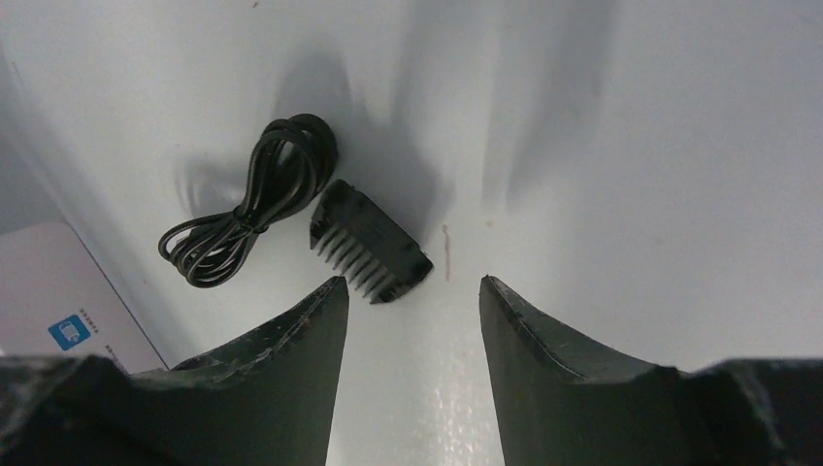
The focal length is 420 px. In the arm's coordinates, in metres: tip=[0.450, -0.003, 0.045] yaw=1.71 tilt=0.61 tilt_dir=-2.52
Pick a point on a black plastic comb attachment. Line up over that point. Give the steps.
Black plastic comb attachment: pixel (361, 242)
Going straight down, the gripper lands at: (423, 269)
Gap right in the image: about -0.027 m
Gap up in the image: about 0.006 m
Image right, in the arm's axes = (cos(yaw), sin(yaw)) = (cos(1.71), sin(1.71)) = (-0.139, 0.990)
Image up, in the arm's axes = (-sin(yaw), cos(yaw)) = (-0.990, -0.139)
Move = gap right * image right + gap up * image up = -0.027 * (-0.139, 0.990) + 0.006 * (-0.990, -0.139) = (-0.002, -0.028) m
New position = tip + move = (0.450, -0.003) + (-0.002, -0.028) = (0.448, -0.031) m
Distance to move = sqrt((-0.002)^2 + (-0.028)^2) = 0.028 m
Lined up already (within 0.02 m)? 0.028 >= 0.02, so no
